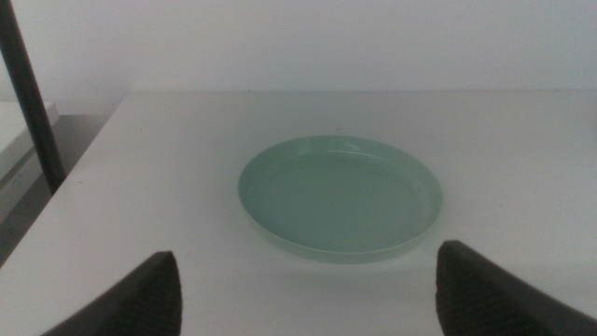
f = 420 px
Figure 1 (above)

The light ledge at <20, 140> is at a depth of 21 inches.
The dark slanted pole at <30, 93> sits 15 inches from the camera.
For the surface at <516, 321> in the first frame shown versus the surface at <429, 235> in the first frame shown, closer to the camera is the surface at <516, 321> in the first frame shown.
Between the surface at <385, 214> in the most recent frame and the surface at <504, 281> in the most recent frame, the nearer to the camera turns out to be the surface at <504, 281> in the most recent frame.
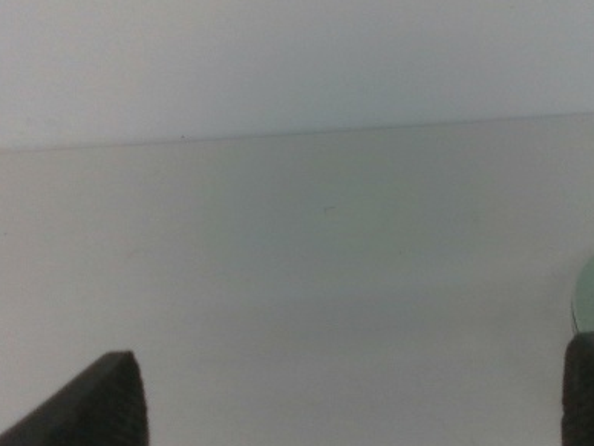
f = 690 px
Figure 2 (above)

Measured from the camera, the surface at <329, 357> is 17 inches away.
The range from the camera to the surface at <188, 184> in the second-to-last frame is 17 inches.
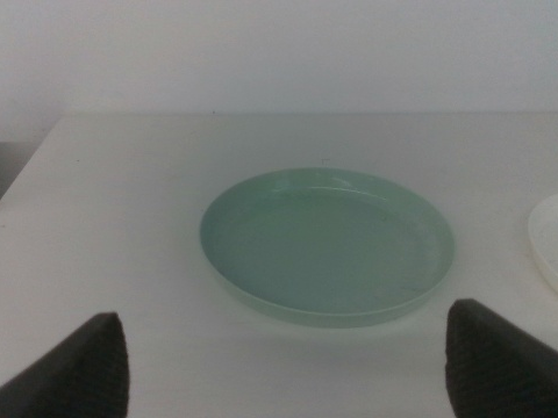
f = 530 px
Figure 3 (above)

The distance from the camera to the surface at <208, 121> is 25 inches.
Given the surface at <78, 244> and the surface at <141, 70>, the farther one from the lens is the surface at <141, 70>.
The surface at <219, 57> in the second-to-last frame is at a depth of 24 inches.
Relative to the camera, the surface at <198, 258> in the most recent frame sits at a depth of 15 inches.
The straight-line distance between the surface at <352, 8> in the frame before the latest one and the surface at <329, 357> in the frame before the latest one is 12 inches.
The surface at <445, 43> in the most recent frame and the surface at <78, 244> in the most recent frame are 18 inches apart.
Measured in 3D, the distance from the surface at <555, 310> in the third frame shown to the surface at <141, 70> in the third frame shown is 19 inches.
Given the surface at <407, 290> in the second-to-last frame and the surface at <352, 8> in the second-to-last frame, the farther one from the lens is the surface at <352, 8> in the second-to-last frame.
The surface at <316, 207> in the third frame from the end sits 15 inches from the camera.
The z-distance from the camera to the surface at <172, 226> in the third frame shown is 17 inches.
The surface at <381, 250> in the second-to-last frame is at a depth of 20 inches.
